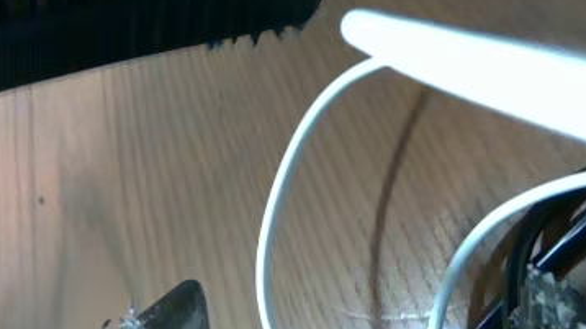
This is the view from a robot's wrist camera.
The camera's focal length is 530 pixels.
[INFO] measured depth of the spot at (x=23, y=300): 27.2cm
[INFO] the spot at (x=570, y=197) or the spot at (x=197, y=162) farther away: the spot at (x=197, y=162)
[INFO] measured depth of the spot at (x=290, y=94): 16.8cm
[INFO] lens-to-spot at (x=426, y=180) distance: 12.8cm
[INFO] depth at the spot at (x=231, y=99): 18.8cm
[INFO] depth reading for the spot at (x=177, y=139): 20.6cm
[INFO] distance between the spot at (x=197, y=162) and the spot at (x=290, y=94): 4.8cm
